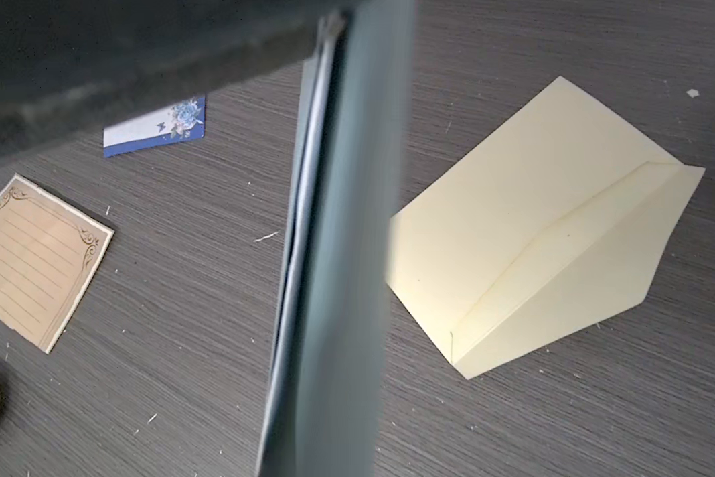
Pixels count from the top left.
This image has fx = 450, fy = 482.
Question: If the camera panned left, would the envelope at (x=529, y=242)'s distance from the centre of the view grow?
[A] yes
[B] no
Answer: [A]

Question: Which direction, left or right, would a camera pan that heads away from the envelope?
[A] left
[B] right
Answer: [A]

